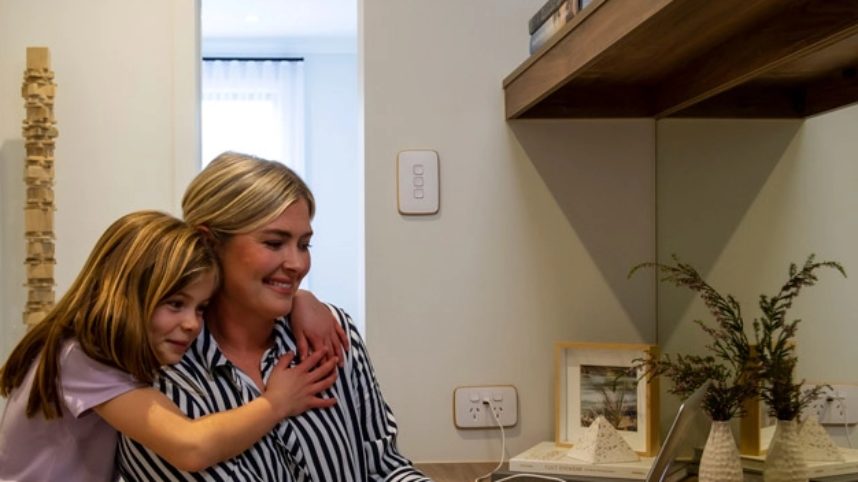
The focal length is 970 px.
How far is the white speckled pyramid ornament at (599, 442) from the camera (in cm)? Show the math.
Endpoints: (568, 455), (637, 455)
Real size ≈ 13.5 cm
Size in the image = 637 − 568 = 69 px
Depth = focal length × real size / size in the image = 970 × 13.5 / 69 = 189.8 cm
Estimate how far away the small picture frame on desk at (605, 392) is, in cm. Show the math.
Endpoints: (639, 344), (639, 455)
Real size ≈ 23.5 cm
Size in the image = 455 − 344 = 111 px
Depth = focal length × real size / size in the image = 970 × 23.5 / 111 = 205.4 cm
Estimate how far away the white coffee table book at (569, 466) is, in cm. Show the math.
Endpoints: (511, 457), (651, 467)
Real size ≈ 26.9 cm
Size in the image = √((651 − 511)² + (467 − 457)²) = 140 px
Depth = focal length × real size / size in the image = 970 × 26.9 / 140 = 186.4 cm
